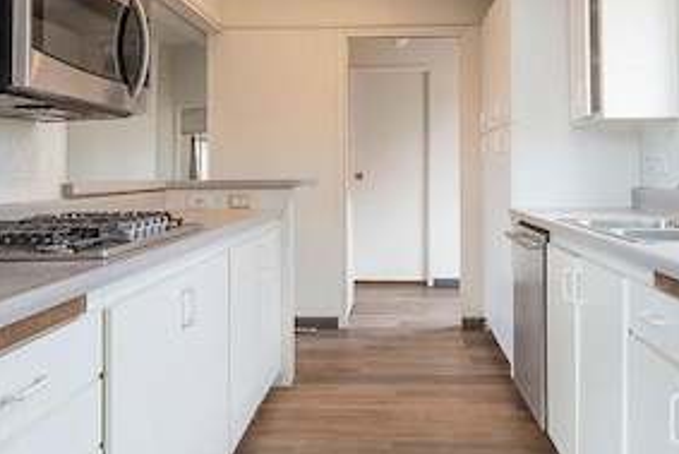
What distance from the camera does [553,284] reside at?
2281 millimetres

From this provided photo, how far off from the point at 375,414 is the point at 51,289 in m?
1.97

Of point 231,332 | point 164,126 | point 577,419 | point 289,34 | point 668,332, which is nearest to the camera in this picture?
point 668,332

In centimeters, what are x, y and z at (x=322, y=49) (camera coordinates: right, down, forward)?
(-8, -119, 425)

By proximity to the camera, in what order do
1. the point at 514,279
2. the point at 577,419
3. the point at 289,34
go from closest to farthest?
the point at 577,419 < the point at 514,279 < the point at 289,34

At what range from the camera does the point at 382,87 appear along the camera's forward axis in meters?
6.05

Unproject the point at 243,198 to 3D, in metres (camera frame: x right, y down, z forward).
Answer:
(-0.45, -0.16, 3.38)

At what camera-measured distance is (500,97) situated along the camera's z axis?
3.36 meters

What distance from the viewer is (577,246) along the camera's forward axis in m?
1.95

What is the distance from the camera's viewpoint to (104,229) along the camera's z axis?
1673mm

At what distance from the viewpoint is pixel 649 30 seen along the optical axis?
8.16 ft

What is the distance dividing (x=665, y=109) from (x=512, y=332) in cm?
127

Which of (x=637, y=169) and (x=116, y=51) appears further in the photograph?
(x=637, y=169)

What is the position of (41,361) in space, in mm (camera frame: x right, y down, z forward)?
(-449, 205, 1125)

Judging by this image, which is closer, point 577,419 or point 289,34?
point 577,419

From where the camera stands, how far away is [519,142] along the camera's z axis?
308 centimetres

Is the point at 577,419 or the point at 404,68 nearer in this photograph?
the point at 577,419

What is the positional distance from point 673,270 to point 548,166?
201cm

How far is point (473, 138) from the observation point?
4273 millimetres

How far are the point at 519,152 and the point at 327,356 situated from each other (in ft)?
5.28

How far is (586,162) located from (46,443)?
2.63m

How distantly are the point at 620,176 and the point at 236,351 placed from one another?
1.99 metres

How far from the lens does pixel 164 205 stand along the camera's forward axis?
3.38 meters
